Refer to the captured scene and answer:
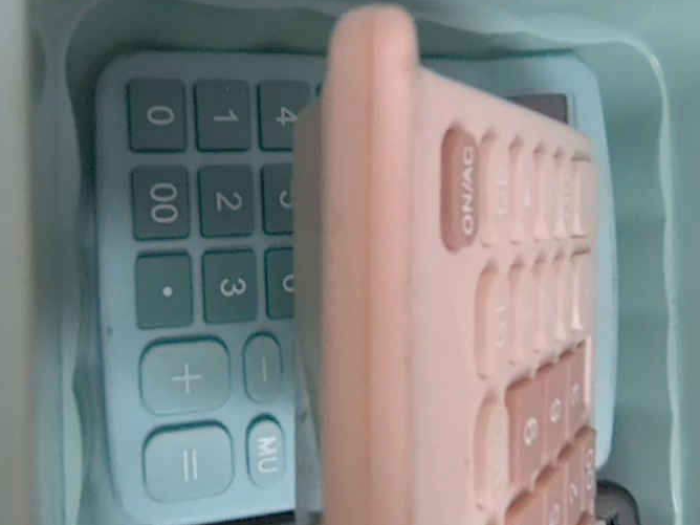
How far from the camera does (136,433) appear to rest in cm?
17.8

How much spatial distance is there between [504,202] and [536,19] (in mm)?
81

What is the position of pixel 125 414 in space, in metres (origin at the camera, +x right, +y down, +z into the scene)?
(-0.055, 0.035, 0.177)

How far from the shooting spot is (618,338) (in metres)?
0.218

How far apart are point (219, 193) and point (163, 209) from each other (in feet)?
0.047

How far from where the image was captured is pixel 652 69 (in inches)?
7.92

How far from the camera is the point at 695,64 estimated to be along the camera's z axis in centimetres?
19.2

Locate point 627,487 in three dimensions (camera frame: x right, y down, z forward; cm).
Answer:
(8.7, 6.6, 22.3)

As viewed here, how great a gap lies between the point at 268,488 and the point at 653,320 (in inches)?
4.85

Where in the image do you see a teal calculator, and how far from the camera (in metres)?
(186, 238), 0.180 metres

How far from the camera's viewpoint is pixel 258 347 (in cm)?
18.9

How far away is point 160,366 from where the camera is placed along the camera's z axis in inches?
7.06

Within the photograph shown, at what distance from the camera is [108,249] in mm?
173

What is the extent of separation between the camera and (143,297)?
17.7cm
